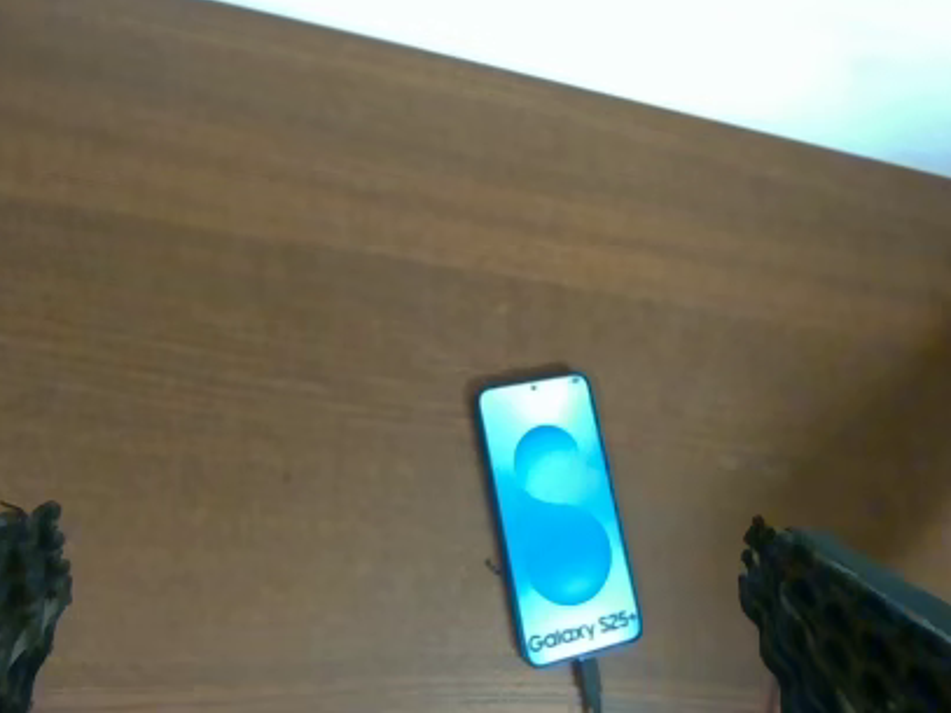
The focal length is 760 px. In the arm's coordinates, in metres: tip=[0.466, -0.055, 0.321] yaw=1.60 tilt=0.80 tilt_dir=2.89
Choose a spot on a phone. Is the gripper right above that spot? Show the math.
Phone: pixel (575, 615)
Spot straight below the gripper: (242, 535)
Offset right in the picture ≈ 0.189 m
Offset up in the picture ≈ -0.043 m
Picture right, in the arm's axes = (cos(yaw), sin(yaw)) = (cos(1.60), sin(1.60)) = (-0.029, 1.000)
Picture up, in the arm's axes = (-sin(yaw), cos(yaw)) = (-1.000, -0.029)
Move = offset right × picture right + offset up × picture up = 0.189 × (-0.029, 1.000) + (-0.043) × (-1.000, -0.029) = (0.038, 0.190) m
New position = tip + move = (0.466, -0.055) + (0.038, 0.190) = (0.504, 0.135) m
Distance to move = √(0.038² + 0.190²) = 0.194 m
Lined up (within 0.02 m)? 0.194 ≥ 0.02, so no
